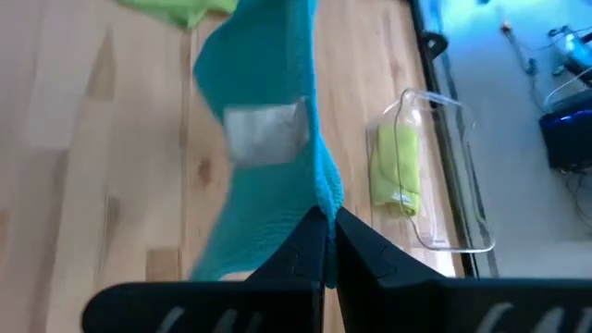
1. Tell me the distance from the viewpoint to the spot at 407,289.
approximately 45 mm
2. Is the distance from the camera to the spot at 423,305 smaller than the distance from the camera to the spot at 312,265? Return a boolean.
true
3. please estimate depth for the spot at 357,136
approximately 562 mm
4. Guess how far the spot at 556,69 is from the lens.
approximately 2632 mm
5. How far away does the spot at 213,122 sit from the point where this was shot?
approximately 447 mm
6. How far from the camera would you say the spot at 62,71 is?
approximately 378 mm
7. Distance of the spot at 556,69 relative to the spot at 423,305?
approximately 3563 mm
